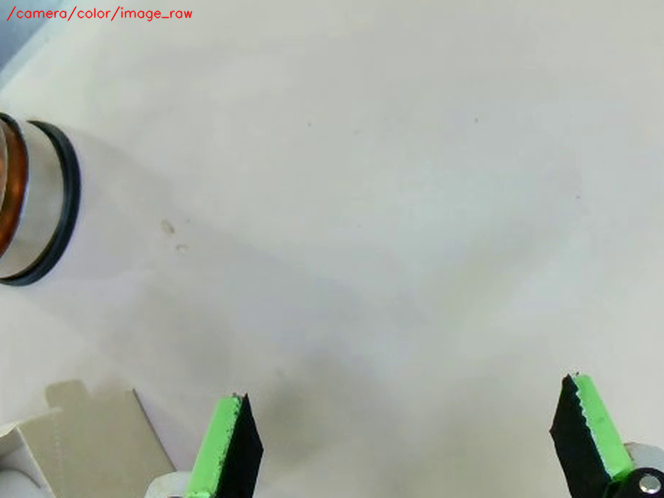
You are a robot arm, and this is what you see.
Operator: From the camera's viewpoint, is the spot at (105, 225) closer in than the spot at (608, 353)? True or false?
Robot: False.
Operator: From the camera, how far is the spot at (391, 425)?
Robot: 0.230 meters.
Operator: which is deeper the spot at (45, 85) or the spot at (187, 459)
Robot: The spot at (45, 85).
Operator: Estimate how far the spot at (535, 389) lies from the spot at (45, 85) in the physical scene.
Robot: 0.338 meters.
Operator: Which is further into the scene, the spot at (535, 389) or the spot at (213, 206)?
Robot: The spot at (213, 206).
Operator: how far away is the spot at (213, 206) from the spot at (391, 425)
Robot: 0.137 meters.
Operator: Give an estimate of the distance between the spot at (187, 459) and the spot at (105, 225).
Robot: 0.134 meters.
